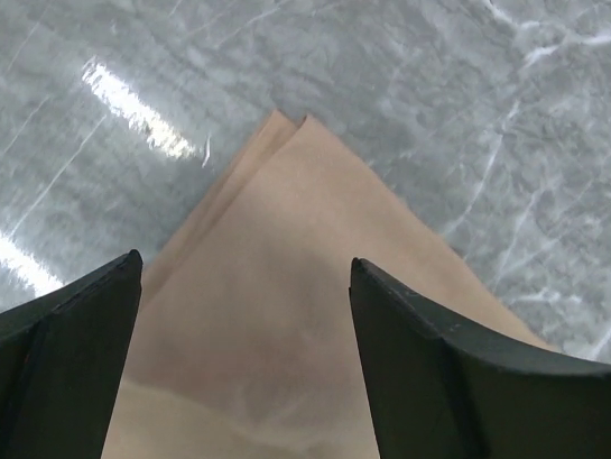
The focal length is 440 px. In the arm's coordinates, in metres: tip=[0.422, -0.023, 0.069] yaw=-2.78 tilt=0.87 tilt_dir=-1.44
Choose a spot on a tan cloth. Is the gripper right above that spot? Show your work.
Tan cloth: pixel (244, 356)
Where the gripper would land: (220, 247)
Gap right in the image: about 0.012 m
Gap up in the image: about -0.051 m
Image right, in the arm's axes = (cos(yaw), sin(yaw)) = (cos(-2.78), sin(-2.78)) = (-0.935, -0.354)
Image up, in the arm's axes = (-sin(yaw), cos(yaw)) = (0.354, -0.935)
Move = gap right * image right + gap up * image up = 0.012 * (-0.935, -0.354) + (-0.051) * (0.354, -0.935) = (-0.029, 0.043) m
Goal = tip + move = (0.422, -0.023) + (-0.029, 0.043) = (0.393, 0.020) m
Length of the move = sqrt((-0.029)^2 + 0.043^2) = 0.052 m
Lined up (within 0.02 m)? 0.052 >= 0.02, so no
